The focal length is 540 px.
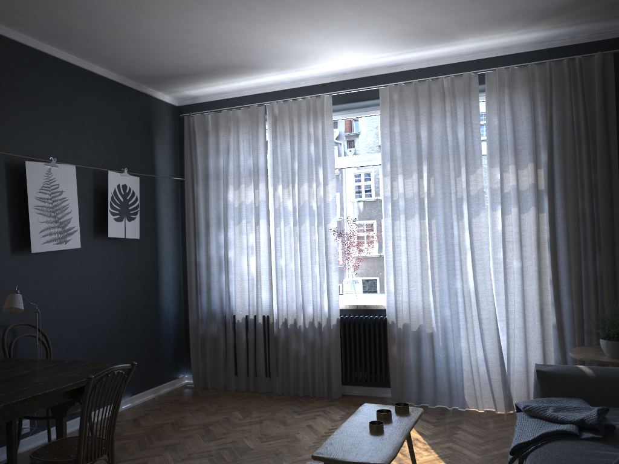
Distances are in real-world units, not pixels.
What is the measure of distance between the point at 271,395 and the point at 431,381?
152cm

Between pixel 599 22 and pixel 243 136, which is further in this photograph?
pixel 243 136

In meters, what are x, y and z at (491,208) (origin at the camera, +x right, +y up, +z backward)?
(1.49, 0.27, -4.39)

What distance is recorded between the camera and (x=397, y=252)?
15.2 ft

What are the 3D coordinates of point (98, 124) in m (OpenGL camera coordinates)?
(-1.82, 1.01, -4.64)

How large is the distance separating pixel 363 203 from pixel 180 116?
2.08m

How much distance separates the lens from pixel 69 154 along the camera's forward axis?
4.32 m

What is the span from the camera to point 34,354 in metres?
3.93

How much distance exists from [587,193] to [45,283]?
4.17 m

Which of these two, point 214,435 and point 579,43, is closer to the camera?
point 214,435

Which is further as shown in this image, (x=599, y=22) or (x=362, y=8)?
(x=599, y=22)

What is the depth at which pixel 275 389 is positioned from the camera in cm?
508

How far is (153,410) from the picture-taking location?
4.69m

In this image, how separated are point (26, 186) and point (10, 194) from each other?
0.16 metres

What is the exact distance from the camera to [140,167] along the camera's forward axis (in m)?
5.14

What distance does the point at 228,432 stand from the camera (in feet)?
13.2

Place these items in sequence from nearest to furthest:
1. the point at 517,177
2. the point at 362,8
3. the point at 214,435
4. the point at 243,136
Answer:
1. the point at 362,8
2. the point at 214,435
3. the point at 517,177
4. the point at 243,136

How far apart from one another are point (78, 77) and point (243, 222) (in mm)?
1915

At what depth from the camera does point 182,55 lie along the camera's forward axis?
443cm

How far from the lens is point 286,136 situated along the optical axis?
5072mm

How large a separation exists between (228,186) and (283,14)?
2.00 metres

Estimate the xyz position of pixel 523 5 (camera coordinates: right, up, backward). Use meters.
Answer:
(1.48, 1.64, -3.72)

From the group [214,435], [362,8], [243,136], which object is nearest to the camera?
[362,8]
